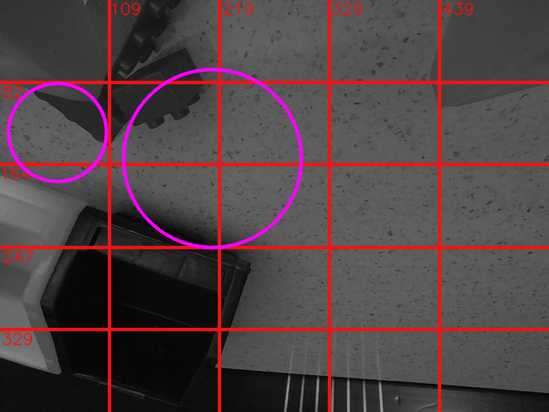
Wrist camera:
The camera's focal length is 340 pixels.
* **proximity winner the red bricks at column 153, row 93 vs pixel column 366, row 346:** red bricks at column 153, row 93
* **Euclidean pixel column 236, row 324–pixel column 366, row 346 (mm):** 136
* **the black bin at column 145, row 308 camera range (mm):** 347
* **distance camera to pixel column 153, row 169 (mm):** 225
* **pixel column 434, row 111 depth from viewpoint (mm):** 169
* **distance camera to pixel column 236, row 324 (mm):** 349
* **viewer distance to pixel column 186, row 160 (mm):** 216
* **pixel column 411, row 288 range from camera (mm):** 266
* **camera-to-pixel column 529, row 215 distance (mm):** 202
